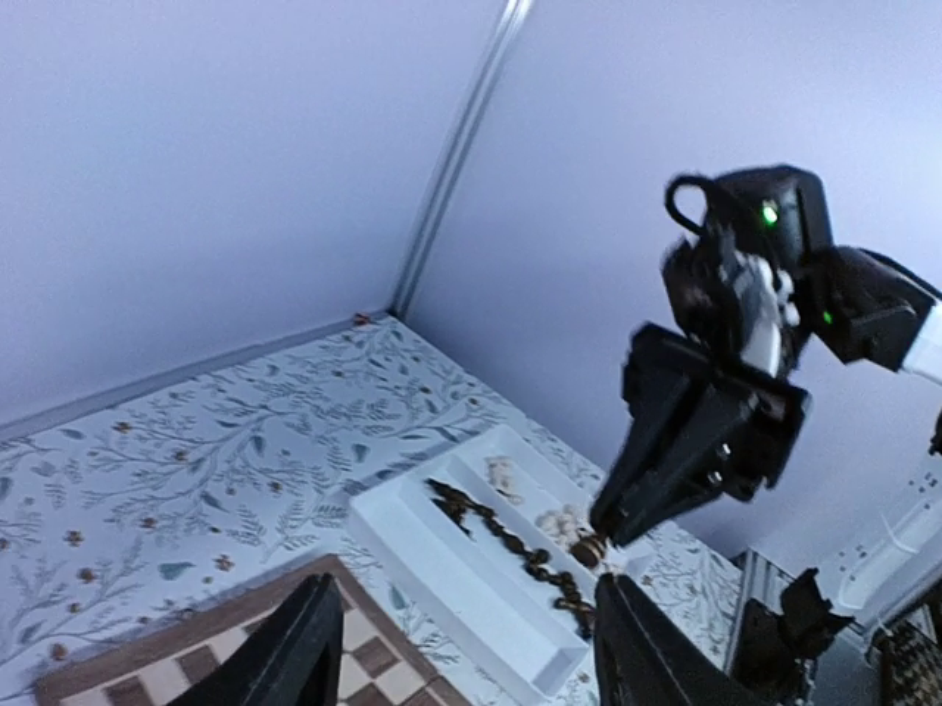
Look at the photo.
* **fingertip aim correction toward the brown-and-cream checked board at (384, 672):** 0.06m left and 0.29m down
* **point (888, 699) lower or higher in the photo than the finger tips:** lower
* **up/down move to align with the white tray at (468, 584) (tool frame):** 0.33m down
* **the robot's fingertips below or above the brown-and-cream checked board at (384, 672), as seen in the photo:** above
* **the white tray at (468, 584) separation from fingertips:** 0.41m
